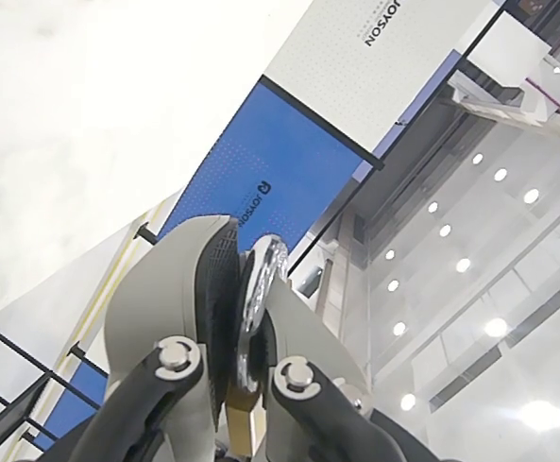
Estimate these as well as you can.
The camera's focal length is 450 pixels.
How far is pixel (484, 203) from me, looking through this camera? 36.8 feet
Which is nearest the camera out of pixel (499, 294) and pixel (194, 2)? pixel (194, 2)
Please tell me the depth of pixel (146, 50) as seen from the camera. 0.8 feet
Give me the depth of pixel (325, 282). 34.4 feet
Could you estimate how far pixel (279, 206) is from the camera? 11.2 feet
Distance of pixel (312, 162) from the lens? 10.7 feet
